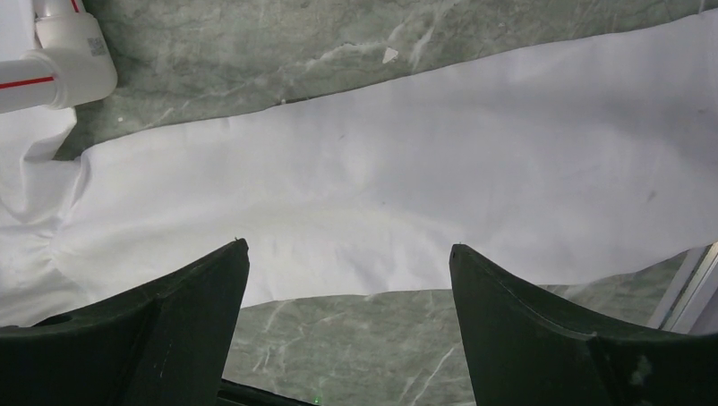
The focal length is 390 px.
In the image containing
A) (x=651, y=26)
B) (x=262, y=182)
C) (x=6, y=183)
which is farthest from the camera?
(x=6, y=183)

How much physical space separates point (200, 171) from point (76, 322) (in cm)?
22.0

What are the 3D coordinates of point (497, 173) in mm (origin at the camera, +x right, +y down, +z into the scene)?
(82, -18, 230)

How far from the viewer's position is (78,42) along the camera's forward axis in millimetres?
232

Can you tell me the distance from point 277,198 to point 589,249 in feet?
0.656

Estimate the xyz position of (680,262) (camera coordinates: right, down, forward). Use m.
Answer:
(0.199, 0.037, 0.236)

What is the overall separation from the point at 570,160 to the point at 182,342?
21.2 cm

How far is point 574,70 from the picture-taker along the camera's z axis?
0.660 ft

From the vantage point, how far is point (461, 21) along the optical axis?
206mm

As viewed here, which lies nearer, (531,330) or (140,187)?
(531,330)

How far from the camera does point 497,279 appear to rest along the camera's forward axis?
10.1 centimetres

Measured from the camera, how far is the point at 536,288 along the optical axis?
96 millimetres

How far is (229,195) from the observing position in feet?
0.877

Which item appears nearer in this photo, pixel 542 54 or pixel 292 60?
pixel 542 54

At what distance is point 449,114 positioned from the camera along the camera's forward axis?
0.732 feet

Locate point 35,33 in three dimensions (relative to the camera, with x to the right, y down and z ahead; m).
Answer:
(-0.192, -0.100, 0.229)

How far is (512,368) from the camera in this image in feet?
0.281

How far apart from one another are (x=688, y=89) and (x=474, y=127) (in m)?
0.107

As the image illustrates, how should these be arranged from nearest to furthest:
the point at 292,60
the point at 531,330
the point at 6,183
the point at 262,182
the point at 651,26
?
the point at 531,330
the point at 651,26
the point at 292,60
the point at 262,182
the point at 6,183

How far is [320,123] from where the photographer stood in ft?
0.811

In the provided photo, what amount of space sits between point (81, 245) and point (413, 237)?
0.829 ft

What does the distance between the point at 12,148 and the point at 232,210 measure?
8.00 inches
